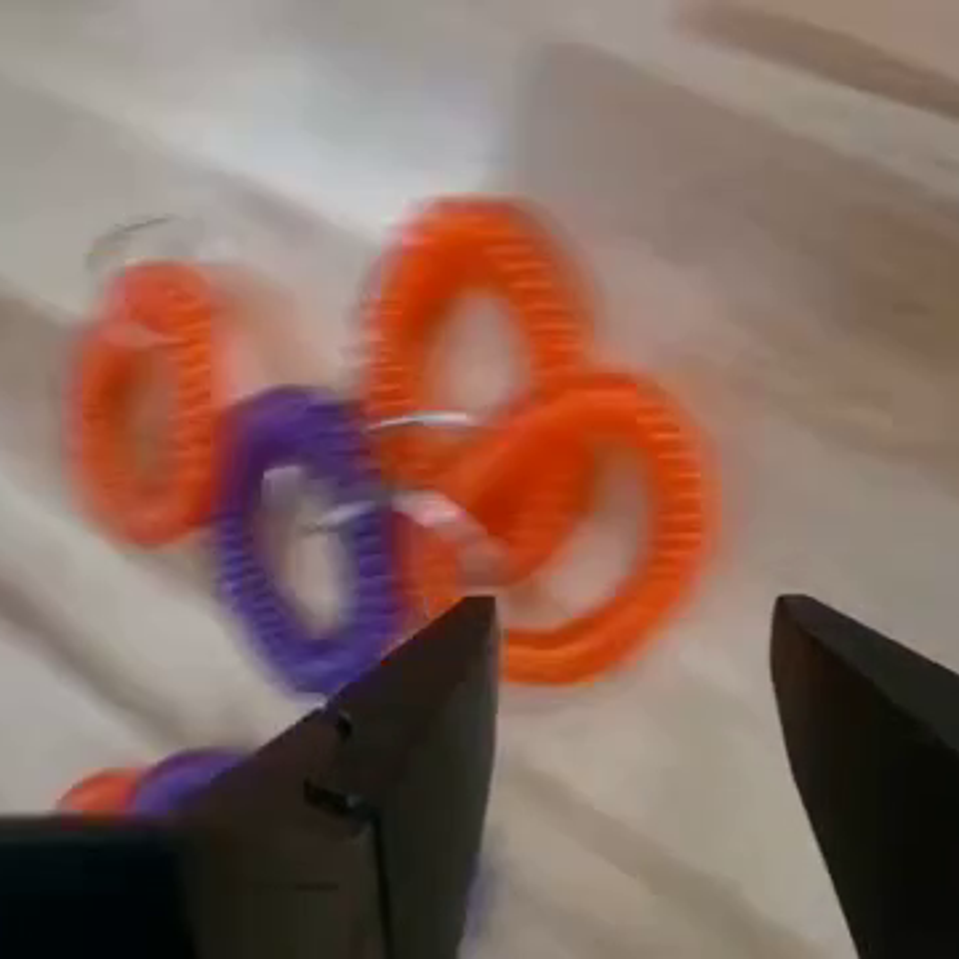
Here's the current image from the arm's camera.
Shove the orange keychain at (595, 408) toward the purple coil at (294, 424): does it go left or right in this picture?

left

A vertical partition drawn in the image halfway between the orange coil at (163, 302) and the orange keychain splits the picture in two. Which part holds the orange coil at (163, 302): right or left?

left

If I push the purple coil at (294, 424) from its left side, will it move toward the centre or away from the centre of the photo?

toward the centre

Measuring sideways from the orange coil at (163, 302), which edge of the frame, right or left, could a ruler reach only in the longest distance?

right

